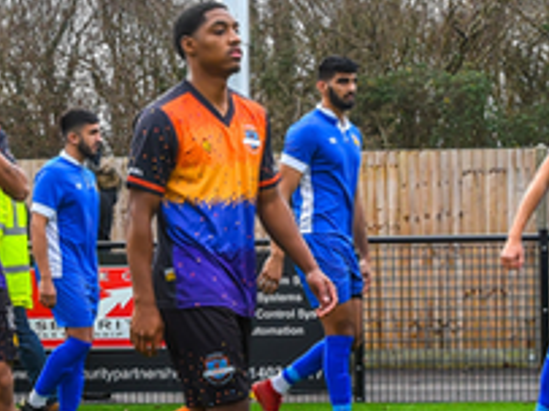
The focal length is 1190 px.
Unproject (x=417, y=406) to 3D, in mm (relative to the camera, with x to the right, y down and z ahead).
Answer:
(1081, 1519, 8941)

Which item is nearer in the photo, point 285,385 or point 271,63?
point 285,385

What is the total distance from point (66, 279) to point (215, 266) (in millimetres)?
3951

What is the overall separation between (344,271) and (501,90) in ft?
41.5

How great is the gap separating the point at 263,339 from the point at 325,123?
3014 millimetres

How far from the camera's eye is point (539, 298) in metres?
9.28

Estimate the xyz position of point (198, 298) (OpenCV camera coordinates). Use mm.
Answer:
(-246, 311, 4050)

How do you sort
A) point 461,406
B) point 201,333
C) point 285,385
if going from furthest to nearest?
point 461,406, point 285,385, point 201,333

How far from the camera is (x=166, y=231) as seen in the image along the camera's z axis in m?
4.12

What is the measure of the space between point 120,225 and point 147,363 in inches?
195

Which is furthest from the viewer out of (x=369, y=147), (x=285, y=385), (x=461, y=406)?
(x=369, y=147)

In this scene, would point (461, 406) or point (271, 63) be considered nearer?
point (461, 406)

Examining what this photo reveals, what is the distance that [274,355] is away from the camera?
31.0 feet

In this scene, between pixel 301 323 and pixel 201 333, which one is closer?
pixel 201 333

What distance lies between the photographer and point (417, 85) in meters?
17.8

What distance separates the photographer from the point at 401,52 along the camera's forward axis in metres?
18.9

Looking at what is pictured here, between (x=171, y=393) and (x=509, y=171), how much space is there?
19.5 ft

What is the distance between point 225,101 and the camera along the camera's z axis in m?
4.31

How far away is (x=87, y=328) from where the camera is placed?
303 inches

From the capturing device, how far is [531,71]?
1880cm

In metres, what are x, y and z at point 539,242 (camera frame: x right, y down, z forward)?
(2.10, 0.29, 9.30)

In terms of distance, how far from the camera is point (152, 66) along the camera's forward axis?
20.2 m

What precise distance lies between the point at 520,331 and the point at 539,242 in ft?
2.40
